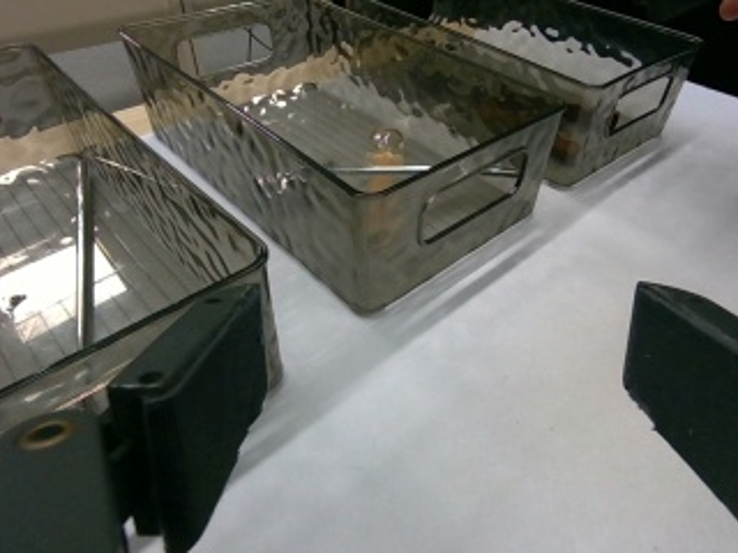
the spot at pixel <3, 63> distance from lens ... 312 mm
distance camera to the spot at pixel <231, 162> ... 296 mm
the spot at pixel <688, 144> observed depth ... 397 mm
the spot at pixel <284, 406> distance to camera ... 222 mm
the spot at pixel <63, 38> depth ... 1343 mm
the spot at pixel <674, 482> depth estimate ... 193 mm
